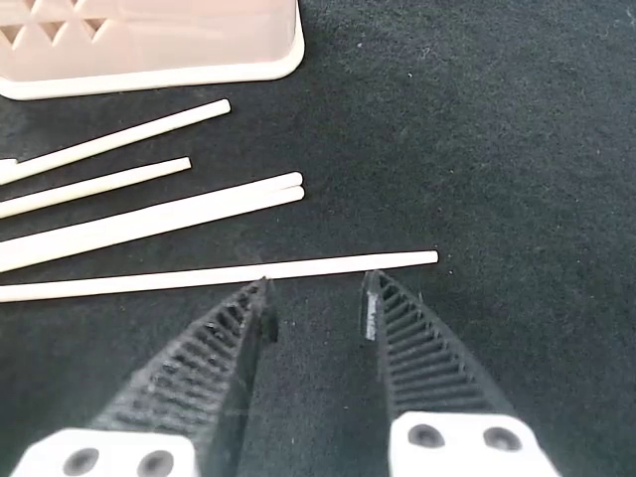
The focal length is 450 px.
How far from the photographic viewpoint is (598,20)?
232 mm

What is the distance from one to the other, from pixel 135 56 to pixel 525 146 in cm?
17.6

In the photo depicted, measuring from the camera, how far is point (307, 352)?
0.554 ft

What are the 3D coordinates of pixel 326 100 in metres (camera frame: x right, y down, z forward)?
(0.007, -0.061, 0.210)

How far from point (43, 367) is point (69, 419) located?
0.022m

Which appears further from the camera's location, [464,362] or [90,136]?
[90,136]

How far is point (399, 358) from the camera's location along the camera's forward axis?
10.8cm

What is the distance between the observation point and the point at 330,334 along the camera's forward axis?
0.563 feet

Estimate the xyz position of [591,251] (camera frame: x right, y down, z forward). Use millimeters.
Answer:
(115, 8, 187)

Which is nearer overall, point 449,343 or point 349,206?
point 449,343

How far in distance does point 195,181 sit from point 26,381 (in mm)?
97

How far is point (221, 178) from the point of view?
0.195 meters

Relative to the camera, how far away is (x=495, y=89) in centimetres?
21.5

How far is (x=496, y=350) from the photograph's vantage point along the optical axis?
0.171 m

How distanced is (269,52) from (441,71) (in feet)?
0.271

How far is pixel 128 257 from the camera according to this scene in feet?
0.595

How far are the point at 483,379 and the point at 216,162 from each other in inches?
5.54

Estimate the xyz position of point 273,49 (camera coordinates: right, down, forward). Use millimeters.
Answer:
(-17, -82, 204)

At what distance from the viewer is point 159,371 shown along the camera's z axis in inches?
3.59

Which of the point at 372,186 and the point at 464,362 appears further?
the point at 372,186

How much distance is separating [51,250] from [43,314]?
25mm
